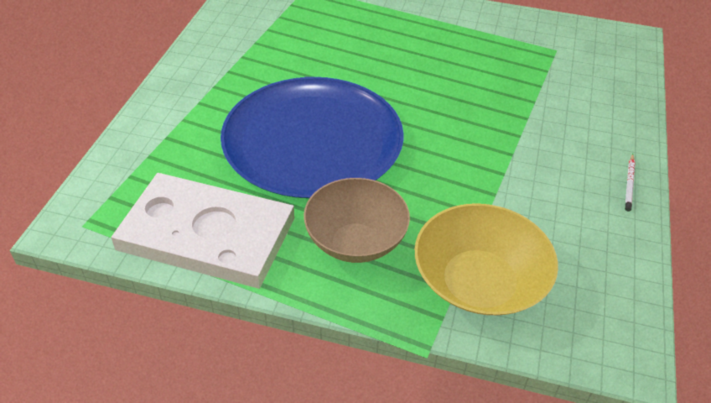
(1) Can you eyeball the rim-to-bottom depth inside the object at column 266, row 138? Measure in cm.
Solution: 1.5 centimetres
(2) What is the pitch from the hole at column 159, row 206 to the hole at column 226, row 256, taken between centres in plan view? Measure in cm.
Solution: 11.9 centimetres
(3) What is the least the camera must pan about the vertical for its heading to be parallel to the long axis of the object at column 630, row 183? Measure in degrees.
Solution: 16°
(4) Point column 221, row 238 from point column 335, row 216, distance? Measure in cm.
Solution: 14.1 centimetres
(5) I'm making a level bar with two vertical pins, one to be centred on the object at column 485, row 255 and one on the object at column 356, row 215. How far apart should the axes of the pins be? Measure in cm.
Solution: 15.5 centimetres
